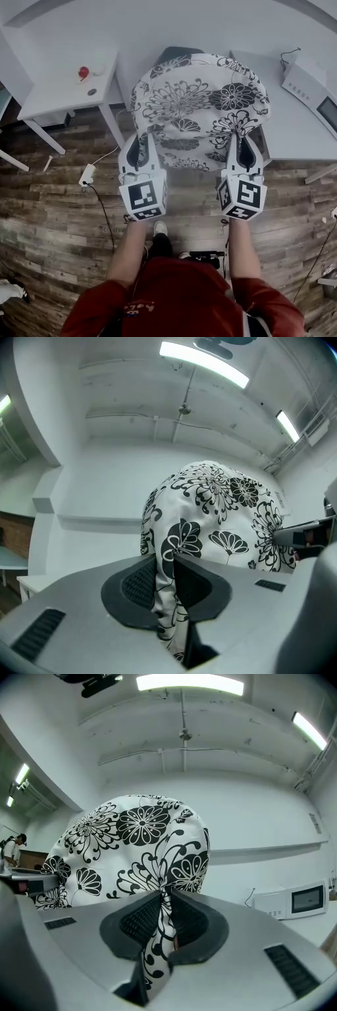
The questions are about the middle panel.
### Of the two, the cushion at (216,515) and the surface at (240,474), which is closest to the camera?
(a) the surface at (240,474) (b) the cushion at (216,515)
b

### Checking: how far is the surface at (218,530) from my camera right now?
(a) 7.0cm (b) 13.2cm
b

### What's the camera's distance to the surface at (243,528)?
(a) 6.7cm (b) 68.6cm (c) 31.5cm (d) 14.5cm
d

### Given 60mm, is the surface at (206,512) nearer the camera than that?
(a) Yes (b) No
b

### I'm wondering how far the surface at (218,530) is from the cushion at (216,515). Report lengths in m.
0.022m

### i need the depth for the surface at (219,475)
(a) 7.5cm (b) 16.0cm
b

